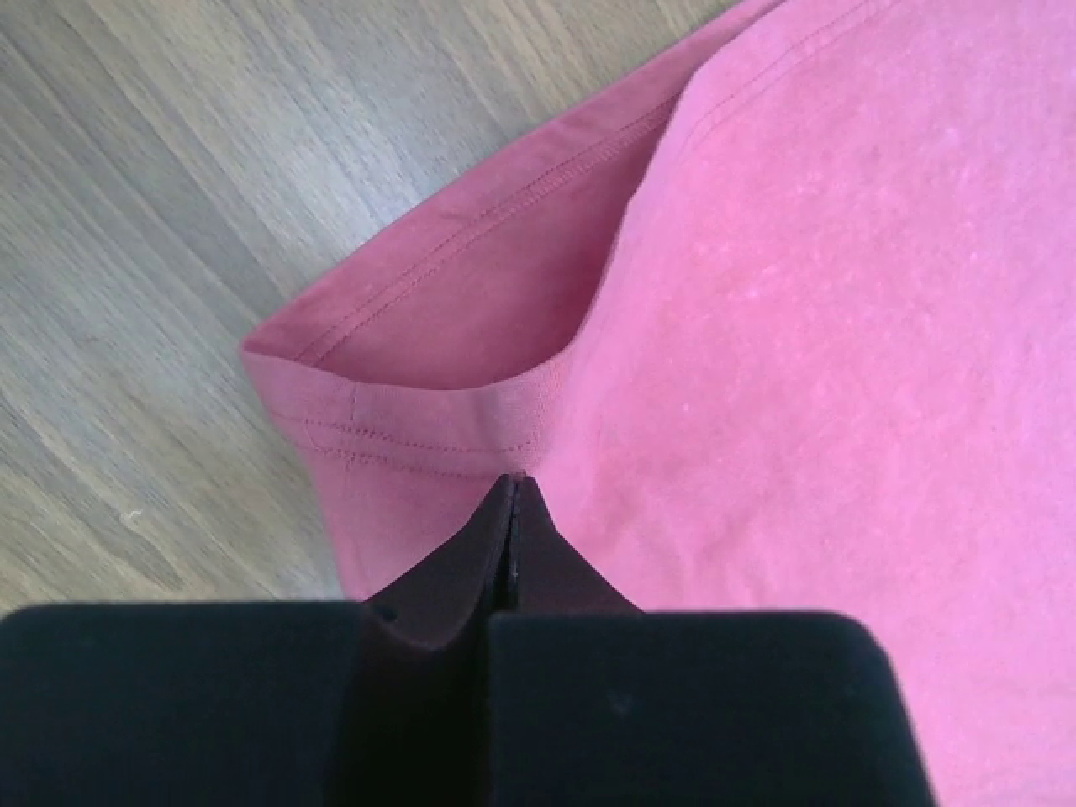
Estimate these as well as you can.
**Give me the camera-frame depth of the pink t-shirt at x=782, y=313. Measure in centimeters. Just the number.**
24.1

